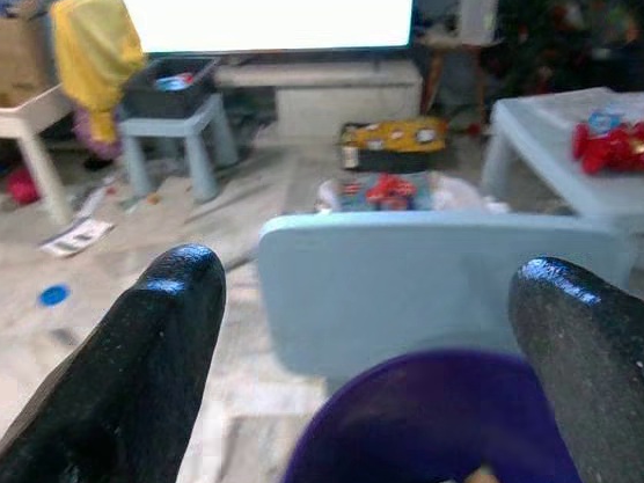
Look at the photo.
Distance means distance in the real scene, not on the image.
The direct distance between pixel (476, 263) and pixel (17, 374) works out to 968 millimetres.
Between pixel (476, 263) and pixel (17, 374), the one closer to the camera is pixel (476, 263).
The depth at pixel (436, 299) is 424 millimetres.
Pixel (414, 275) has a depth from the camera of 415 millimetres.
